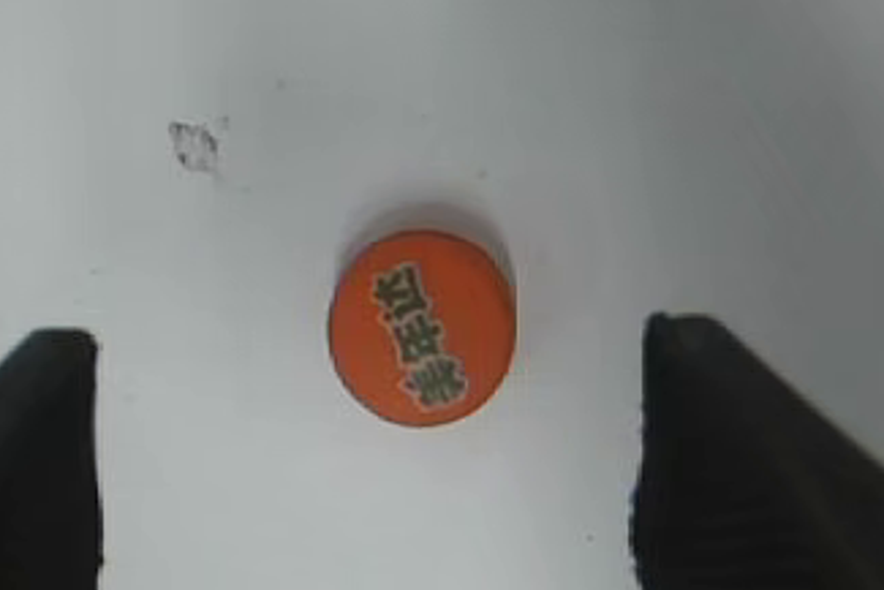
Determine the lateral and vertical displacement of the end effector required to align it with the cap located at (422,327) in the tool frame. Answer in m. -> right: 0.008 meters, then down: 0.029 meters
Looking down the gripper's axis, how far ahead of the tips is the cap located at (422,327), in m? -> 0.064 meters
